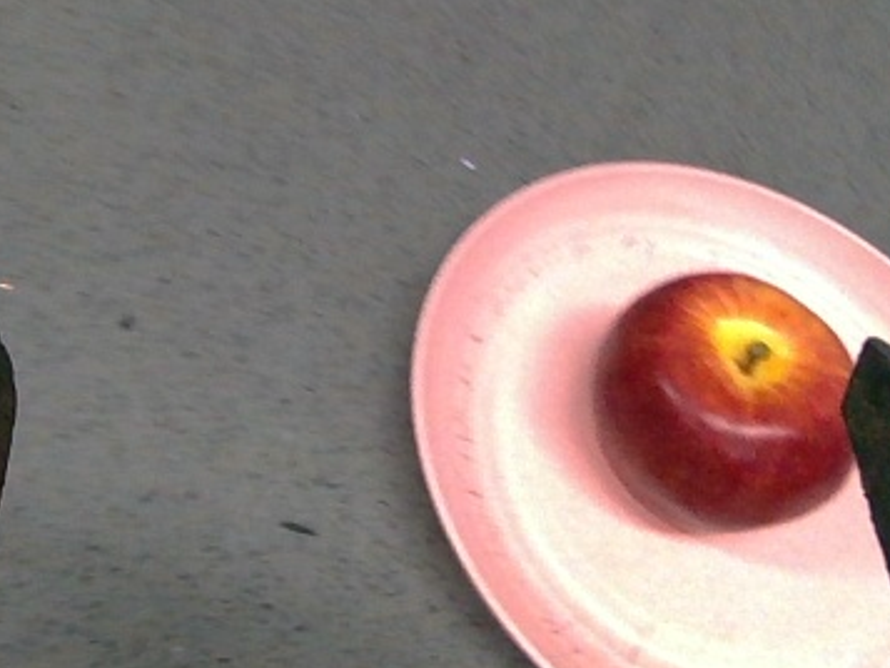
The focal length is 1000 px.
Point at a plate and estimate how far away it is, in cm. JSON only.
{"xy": [529, 522], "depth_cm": 32.7}
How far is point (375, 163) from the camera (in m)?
0.43
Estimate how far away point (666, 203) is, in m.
0.41
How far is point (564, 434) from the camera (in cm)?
35.0
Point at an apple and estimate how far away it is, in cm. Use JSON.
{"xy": [726, 397], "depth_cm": 28.8}
